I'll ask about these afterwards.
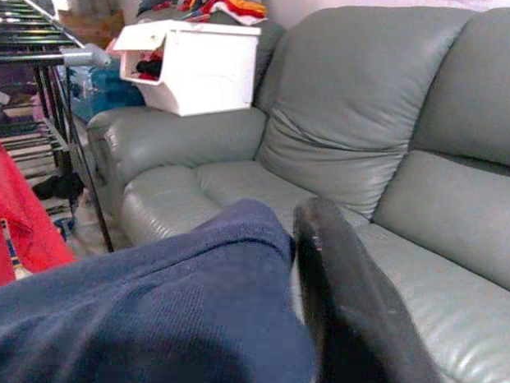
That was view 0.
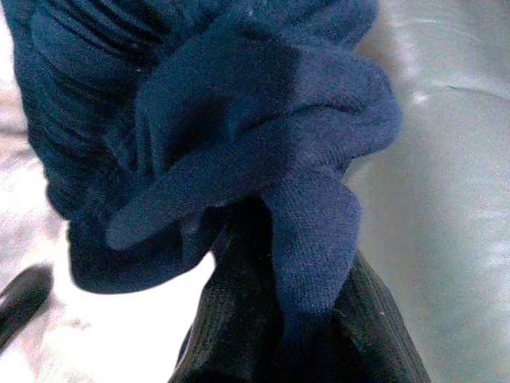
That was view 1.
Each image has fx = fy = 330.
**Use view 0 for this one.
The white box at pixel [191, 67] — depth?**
approximately 99 cm

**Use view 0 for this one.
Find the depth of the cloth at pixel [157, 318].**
approximately 6 cm

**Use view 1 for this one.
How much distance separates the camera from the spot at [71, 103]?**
approximately 9 cm

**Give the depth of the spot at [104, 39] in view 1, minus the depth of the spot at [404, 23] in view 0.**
-71 cm

